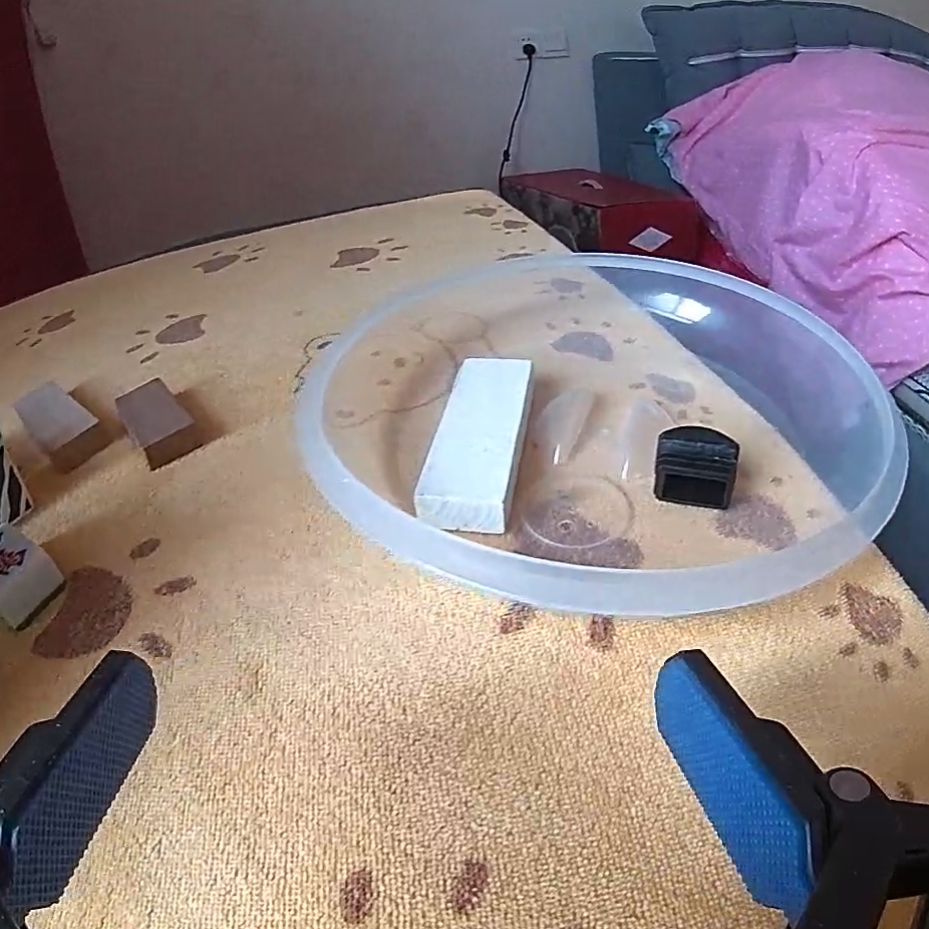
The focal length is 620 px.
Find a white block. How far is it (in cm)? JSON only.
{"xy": [469, 474], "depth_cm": 20.9}
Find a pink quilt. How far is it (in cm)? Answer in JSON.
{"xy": [859, 180], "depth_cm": 78.1}
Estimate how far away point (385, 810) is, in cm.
13.5
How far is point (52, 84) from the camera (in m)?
1.251
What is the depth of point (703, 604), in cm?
13.0
